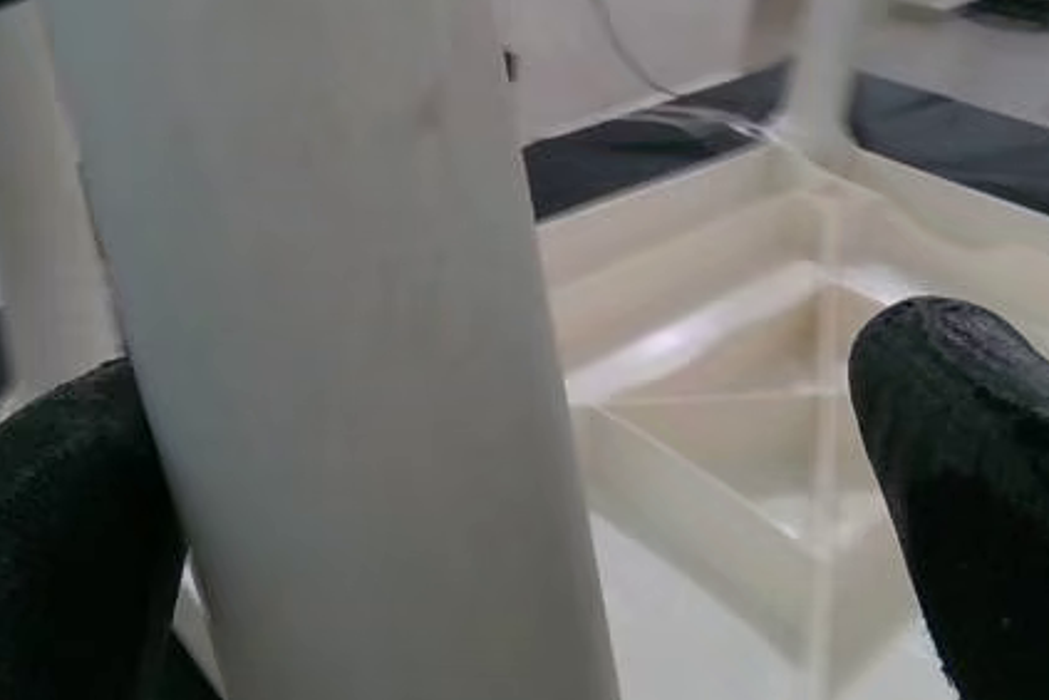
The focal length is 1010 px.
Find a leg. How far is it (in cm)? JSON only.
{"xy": [328, 237], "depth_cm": 7.3}
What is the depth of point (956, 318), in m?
0.09
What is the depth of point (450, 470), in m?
0.08
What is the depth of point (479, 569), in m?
0.08
